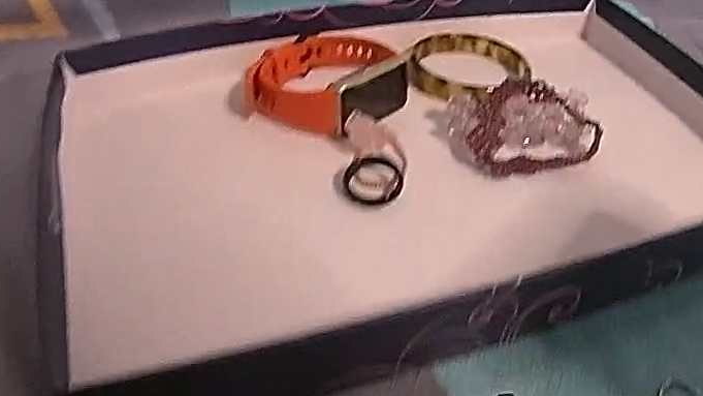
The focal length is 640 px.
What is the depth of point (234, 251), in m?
0.210
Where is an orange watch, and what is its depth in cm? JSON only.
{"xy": [375, 88], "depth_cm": 25.6}
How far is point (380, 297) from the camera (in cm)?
20.0
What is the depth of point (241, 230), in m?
0.217
